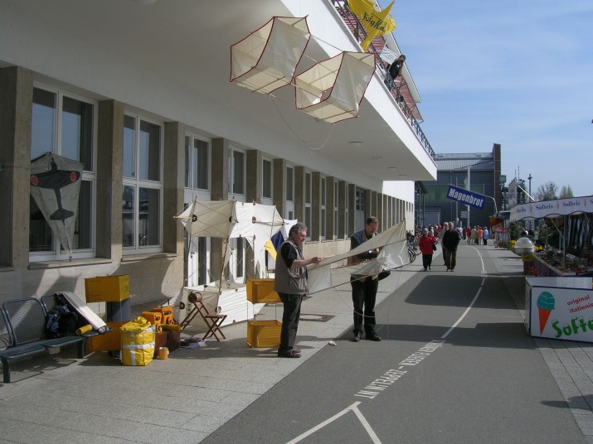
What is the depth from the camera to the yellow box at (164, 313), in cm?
791.8
